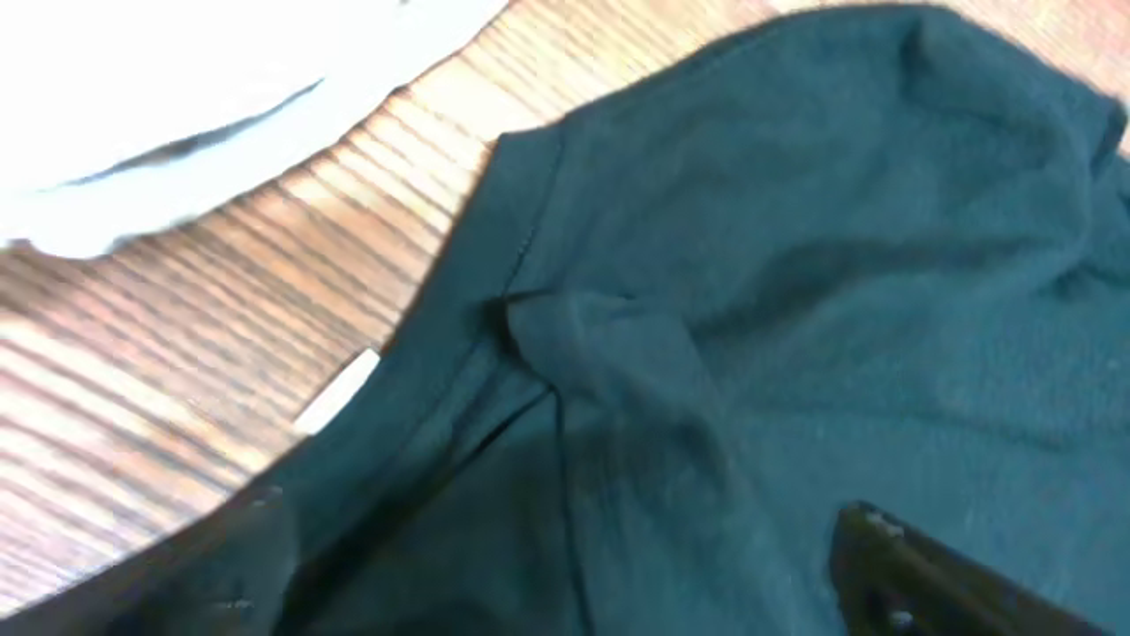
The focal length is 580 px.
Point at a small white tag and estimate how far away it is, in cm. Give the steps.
Position in the image: (336, 393)
Edge pixels: (296, 435), (377, 353)
Size in pixels = √((377 − 296)² + (435 − 353)²) = 115 px
True size ≈ 2.9 cm
Distance = focal length × true size ÷ size in pixels = 580 × 2.9 ÷ 115 = 14.6 cm
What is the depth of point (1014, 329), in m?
0.21
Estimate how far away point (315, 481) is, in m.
0.15
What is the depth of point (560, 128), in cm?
17.7
